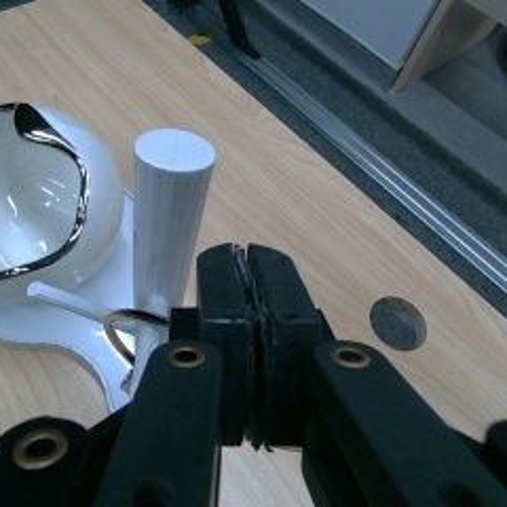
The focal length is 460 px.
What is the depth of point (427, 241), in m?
1.210
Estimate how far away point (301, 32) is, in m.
1.560
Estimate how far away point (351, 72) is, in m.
1.489
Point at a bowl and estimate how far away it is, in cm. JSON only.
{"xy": [24, 184], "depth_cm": 35.6}
